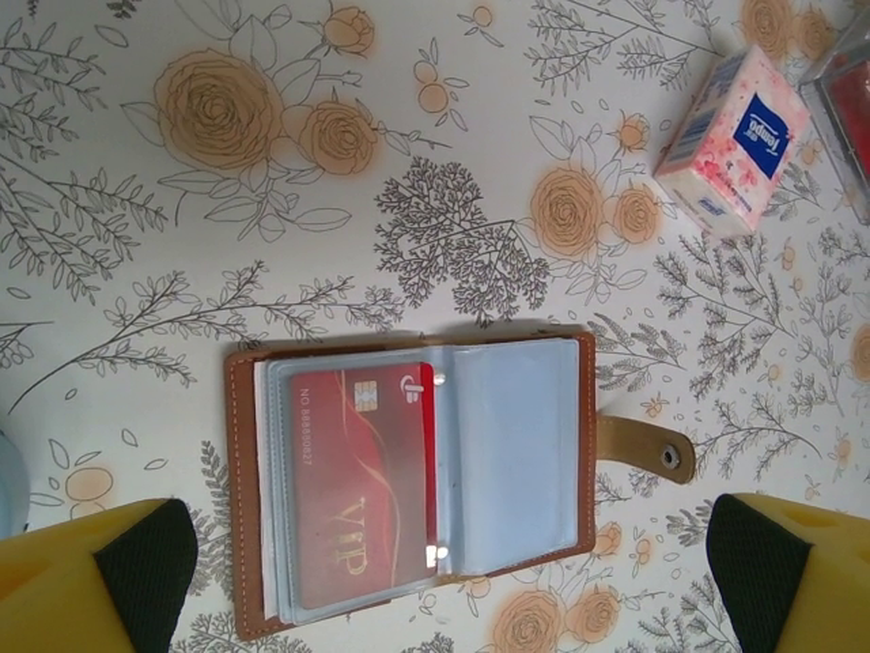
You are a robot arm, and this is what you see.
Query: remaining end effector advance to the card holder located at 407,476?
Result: About 8.7 cm
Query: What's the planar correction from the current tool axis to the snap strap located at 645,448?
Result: Right 8.8 cm, down 7.7 cm
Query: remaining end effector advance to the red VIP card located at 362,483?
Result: About 8.0 cm
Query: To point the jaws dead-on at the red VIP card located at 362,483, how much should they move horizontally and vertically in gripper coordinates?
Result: Left 3.1 cm, down 6.5 cm
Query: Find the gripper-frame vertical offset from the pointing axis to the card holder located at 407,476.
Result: Down 6.7 cm
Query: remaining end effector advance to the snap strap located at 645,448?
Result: About 11.7 cm
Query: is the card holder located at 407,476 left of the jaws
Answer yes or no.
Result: Yes
